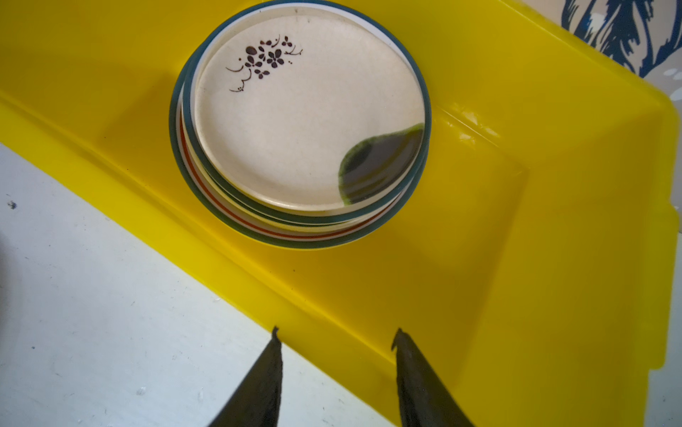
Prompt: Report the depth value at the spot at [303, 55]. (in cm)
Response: 17.1

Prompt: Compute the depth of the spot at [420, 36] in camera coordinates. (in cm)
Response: 19.7

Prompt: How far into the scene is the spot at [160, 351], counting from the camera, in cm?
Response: 16.6

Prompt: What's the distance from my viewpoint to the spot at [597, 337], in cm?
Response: 12.5

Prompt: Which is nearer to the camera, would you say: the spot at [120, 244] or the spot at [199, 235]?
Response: spot at [199, 235]

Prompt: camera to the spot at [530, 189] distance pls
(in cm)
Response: 21.6

